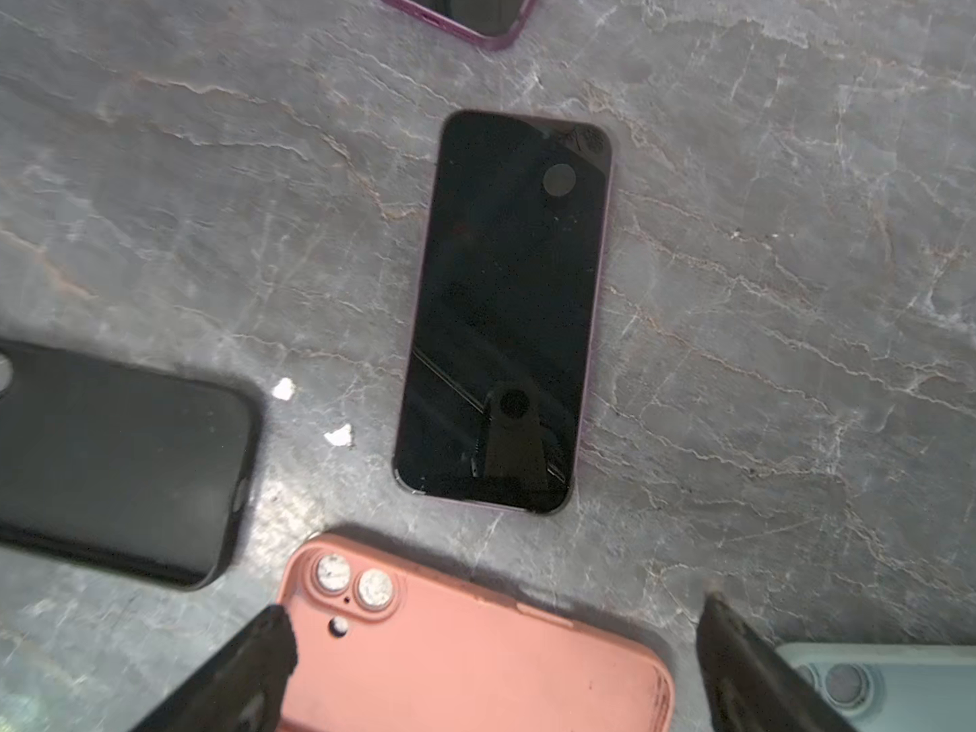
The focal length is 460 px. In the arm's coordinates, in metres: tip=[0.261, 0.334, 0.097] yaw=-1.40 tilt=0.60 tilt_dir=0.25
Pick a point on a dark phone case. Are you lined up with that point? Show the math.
Dark phone case: at (100, 467)
Spot straight below the gripper: (499, 537)
Offset right in the picture ≈ -0.162 m
Offset up in the picture ≈ 0.026 m
Picture right, in the arm's axes = (cos(yaw), sin(yaw)) = (cos(-1.40), sin(-1.40)) = (0.170, -0.985)
Picture up, in the arm's axes = (-sin(yaw), cos(yaw)) = (0.985, 0.170)
Move = offset right × picture right + offset up × picture up = -0.162 × (0.170, -0.985) + 0.026 × (0.985, 0.170) = (-0.002, 0.164) m
Goal = tip + move = (0.261, 0.334) + (-0.002, 0.164) = (0.259, 0.498) m
Distance to move = √((-0.002)² + 0.164²) = 0.164 m
Lined up (within 0.02 m)? 0.164 ≥ 0.02, so no
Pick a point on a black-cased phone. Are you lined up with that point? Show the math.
Black-cased phone: at (496, 378)
Spot straight below the gripper: (499, 537)
Offset right in the picture ≈ -0.001 m
Offset up in the picture ≈ 0.058 m
Picture right, in the arm's axes = (cos(yaw), sin(yaw)) = (cos(-1.40), sin(-1.40)) = (0.170, -0.985)
Picture up, in the arm's axes = (-sin(yaw), cos(yaw)) = (0.985, 0.170)
Move = offset right × picture right + offset up × picture up = -0.001 × (0.170, -0.985) + 0.058 × (0.985, 0.170) = (0.057, 0.011) m
Goal = tip + move = (0.261, 0.334) + (0.057, 0.011) = (0.318, 0.345) m
Distance to move = √(0.057² + 0.011²) = 0.058 m
Lined up (within 0.02 m)? 0.058 ≥ 0.02, so no
